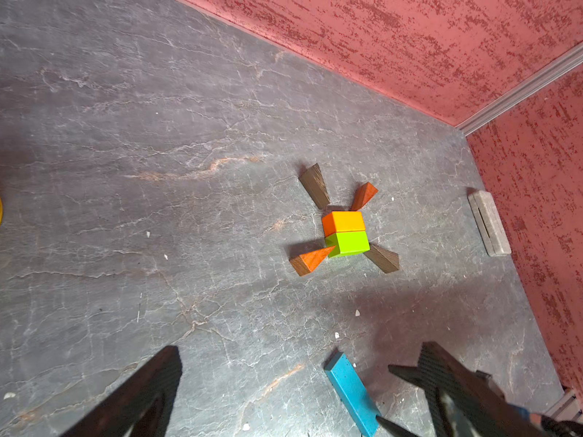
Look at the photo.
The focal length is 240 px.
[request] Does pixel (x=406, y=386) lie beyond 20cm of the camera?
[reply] Yes.
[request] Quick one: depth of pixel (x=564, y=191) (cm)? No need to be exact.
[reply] 61cm.
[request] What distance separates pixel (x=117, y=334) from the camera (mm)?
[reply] 229mm.
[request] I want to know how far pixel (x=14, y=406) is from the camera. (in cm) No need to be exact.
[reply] 19cm.
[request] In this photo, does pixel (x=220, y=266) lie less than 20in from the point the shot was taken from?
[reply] Yes.
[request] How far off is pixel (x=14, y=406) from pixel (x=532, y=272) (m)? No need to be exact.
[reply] 0.99m.
